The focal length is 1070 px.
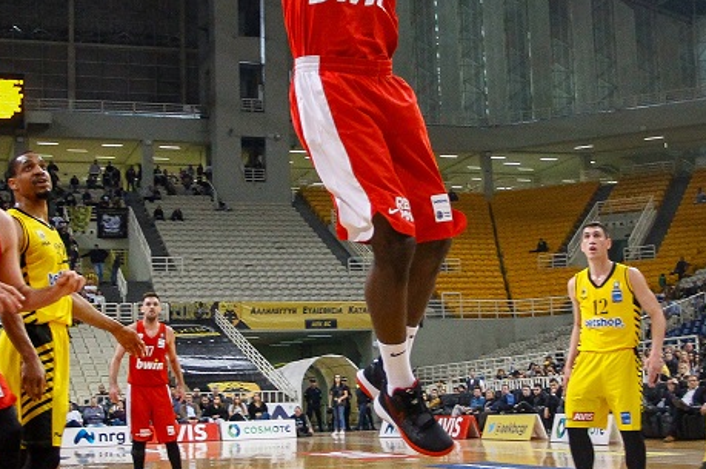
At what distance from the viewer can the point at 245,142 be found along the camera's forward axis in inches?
1311

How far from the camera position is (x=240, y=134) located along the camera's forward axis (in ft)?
108

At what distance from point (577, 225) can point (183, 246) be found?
1270 cm

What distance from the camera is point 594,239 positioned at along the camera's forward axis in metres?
8.54

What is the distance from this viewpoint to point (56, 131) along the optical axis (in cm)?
3207

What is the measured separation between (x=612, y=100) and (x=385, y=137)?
33.5 metres

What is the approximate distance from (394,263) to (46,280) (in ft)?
10.9

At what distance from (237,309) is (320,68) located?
23.5 meters

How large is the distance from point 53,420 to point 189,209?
26162 mm

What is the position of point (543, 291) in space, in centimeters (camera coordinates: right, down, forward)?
(550, 164, 3162)

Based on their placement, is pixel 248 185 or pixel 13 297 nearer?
pixel 13 297

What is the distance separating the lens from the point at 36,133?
3169 centimetres

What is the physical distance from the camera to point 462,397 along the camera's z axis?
23.3 metres

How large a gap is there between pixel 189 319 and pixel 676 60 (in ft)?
63.9

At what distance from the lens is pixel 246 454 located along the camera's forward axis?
17582 millimetres

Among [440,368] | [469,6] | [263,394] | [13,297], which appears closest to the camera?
[13,297]

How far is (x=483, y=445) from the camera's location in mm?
19474

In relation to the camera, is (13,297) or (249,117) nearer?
(13,297)

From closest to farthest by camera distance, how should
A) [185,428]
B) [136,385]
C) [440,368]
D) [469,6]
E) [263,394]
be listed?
[136,385]
[185,428]
[263,394]
[440,368]
[469,6]

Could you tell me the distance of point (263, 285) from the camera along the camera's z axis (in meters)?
28.4

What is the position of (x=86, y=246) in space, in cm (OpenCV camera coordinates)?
(-775, 36, 3083)

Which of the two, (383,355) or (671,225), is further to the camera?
(671,225)

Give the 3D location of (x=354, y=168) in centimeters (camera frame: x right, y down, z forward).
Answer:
(0, -25, 407)
